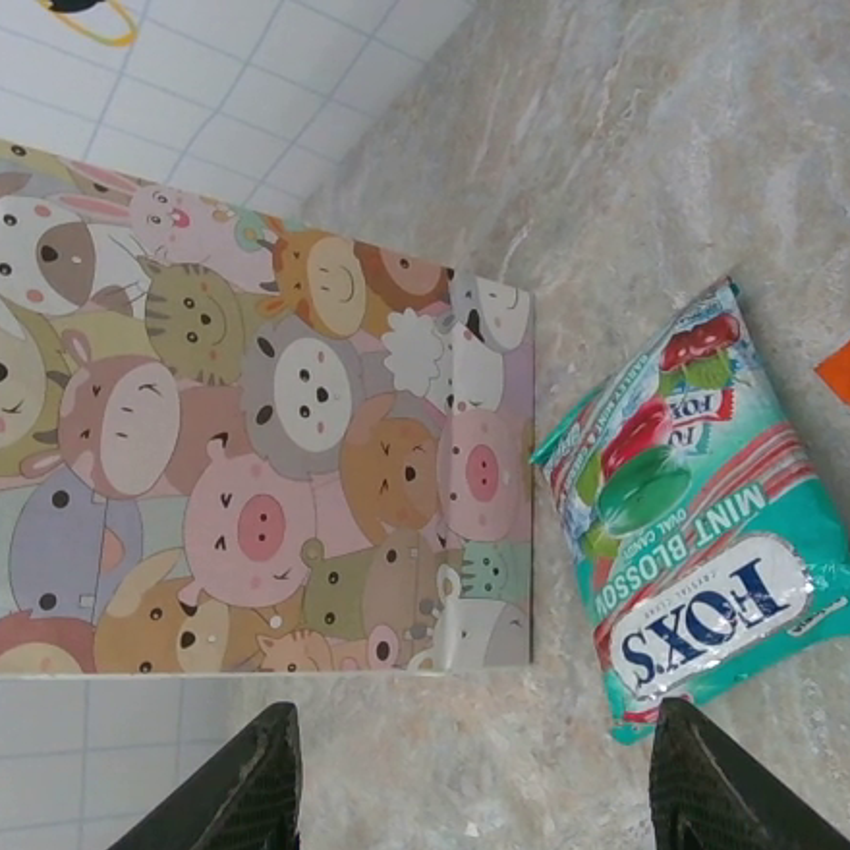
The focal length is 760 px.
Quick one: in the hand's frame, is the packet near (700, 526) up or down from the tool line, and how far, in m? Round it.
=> 0.07 m down
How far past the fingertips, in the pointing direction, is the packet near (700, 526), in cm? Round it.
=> 17 cm
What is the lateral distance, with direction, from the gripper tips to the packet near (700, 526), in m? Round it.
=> 0.08 m to the right
